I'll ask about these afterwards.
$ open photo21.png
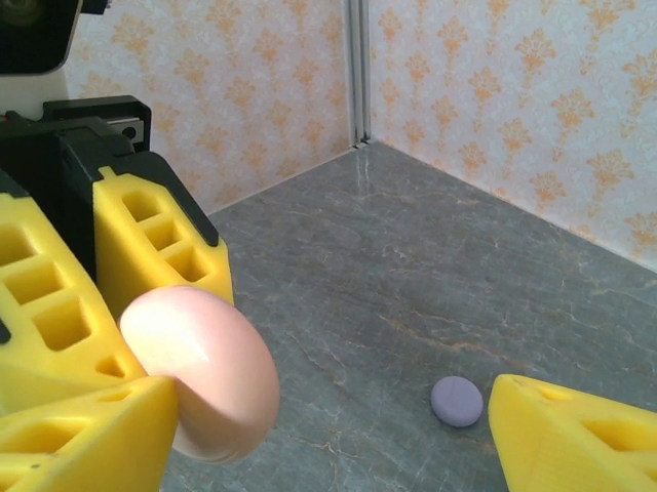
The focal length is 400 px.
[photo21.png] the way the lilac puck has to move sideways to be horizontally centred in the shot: left.
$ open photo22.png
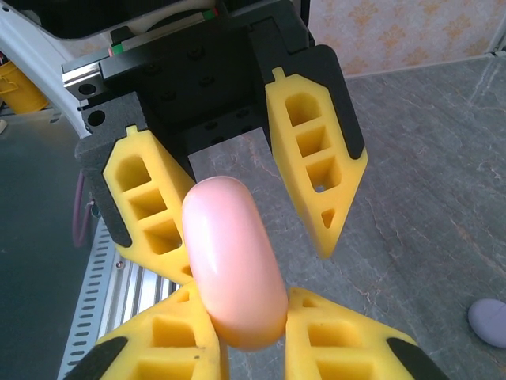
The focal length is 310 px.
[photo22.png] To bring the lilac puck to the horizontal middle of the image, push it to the left.
